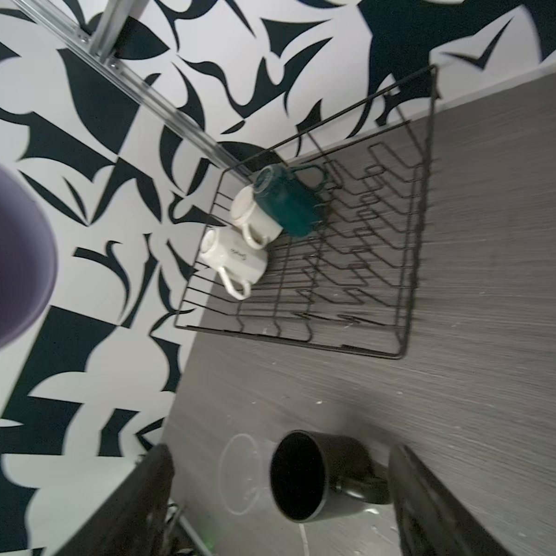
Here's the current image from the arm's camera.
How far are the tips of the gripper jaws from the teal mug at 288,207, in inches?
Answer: The gap is 17.1 in.
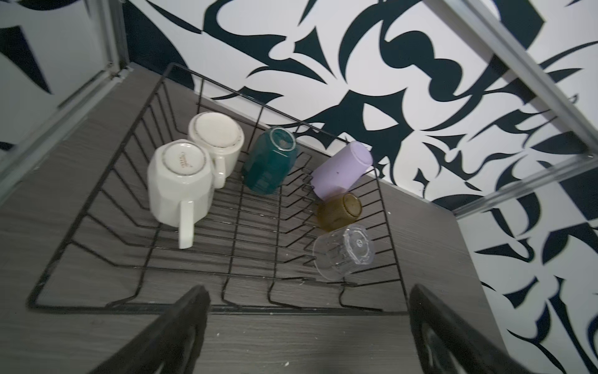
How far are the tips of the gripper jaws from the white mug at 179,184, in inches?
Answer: The gap is 8.0 in.
